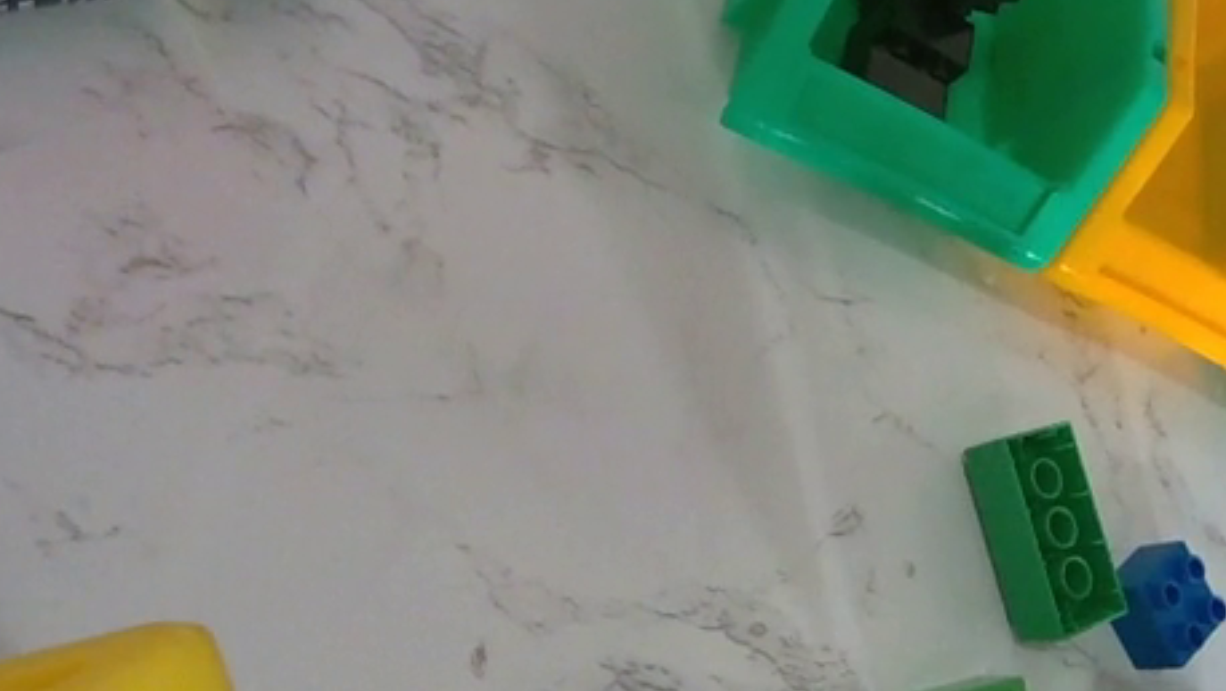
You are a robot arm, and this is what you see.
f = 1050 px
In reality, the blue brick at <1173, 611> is 3.5 cm wide.
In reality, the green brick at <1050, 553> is 3.8 cm wide.
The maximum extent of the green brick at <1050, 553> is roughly 6.4 cm.
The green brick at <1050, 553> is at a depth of 33.1 cm.
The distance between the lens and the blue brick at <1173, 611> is 34.8 cm.
